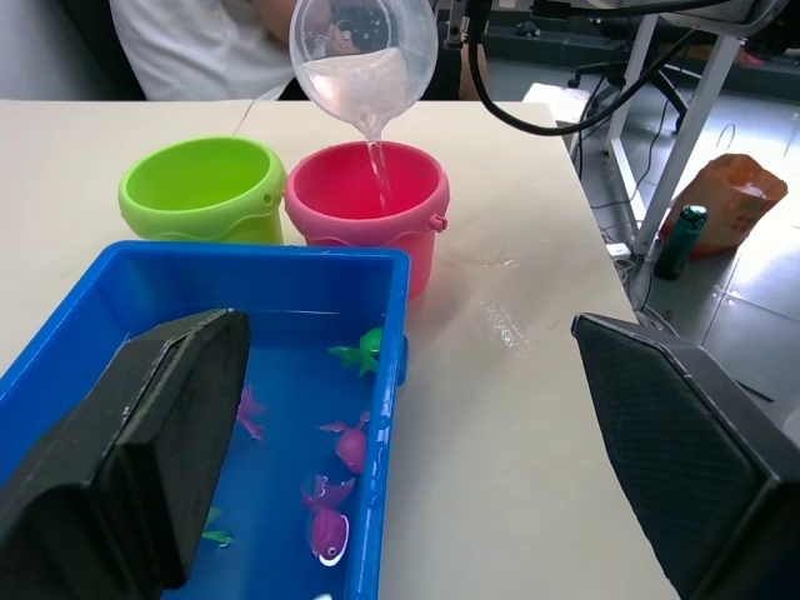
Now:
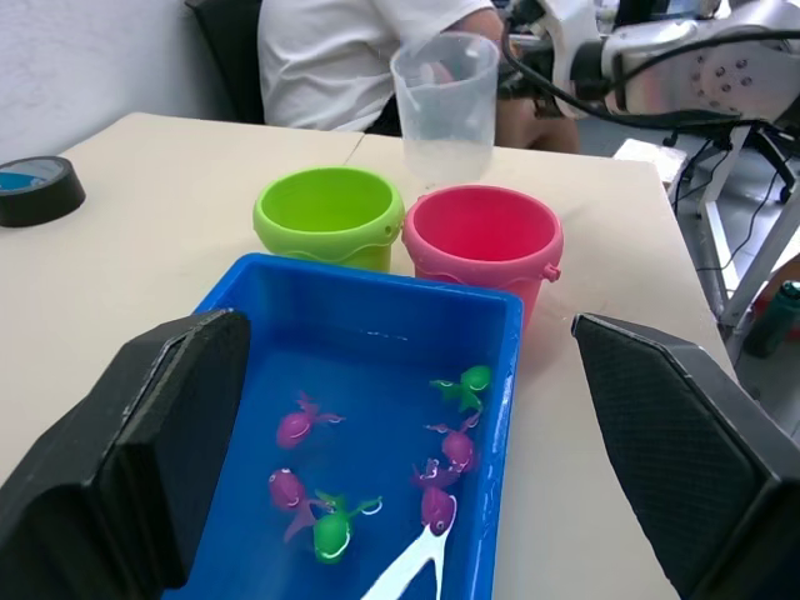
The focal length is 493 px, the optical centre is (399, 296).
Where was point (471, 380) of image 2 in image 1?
[370, 343]
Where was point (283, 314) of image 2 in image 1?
[165, 302]
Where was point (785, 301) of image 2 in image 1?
[685, 225]
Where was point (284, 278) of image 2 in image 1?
[158, 263]
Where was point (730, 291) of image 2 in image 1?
[639, 222]
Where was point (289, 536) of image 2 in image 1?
hidden
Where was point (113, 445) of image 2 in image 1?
on the gripper
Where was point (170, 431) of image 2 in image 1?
on the gripper
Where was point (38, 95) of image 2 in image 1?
out of view
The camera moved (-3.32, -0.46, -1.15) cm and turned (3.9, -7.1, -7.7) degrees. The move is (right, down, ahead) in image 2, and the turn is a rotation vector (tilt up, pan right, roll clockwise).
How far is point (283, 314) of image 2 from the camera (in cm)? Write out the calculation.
In image 1: (165, 302)
Lens distortion: small
With the camera's turn undone = (165, 302) rotated by (-3.9, 7.1, 7.7) degrees = (235, 308)
Parallax in x = 235 - 283 = -48 px
Pixels from centre = 235 - 399 = -164 px
Depth = (focal length * move right - pixels from centre * move ahead) / parallax = (493 * (-3.32) - (-164) * (-1.15)) / (-48) = (-1636.76 - 188.6) / (-48) = -1825.36 / (-48) = 38.0 cm
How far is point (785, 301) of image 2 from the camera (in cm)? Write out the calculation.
In image 1: (685, 225)
Lens distortion: small
With the camera's turn undone = (685, 225) rotated by (-3.9, 7.1, 7.7) degrees = (777, 301)
Parallax in x = 777 - 785 = -8 px, too small to triangulate
Depth ~ 118.9 cm
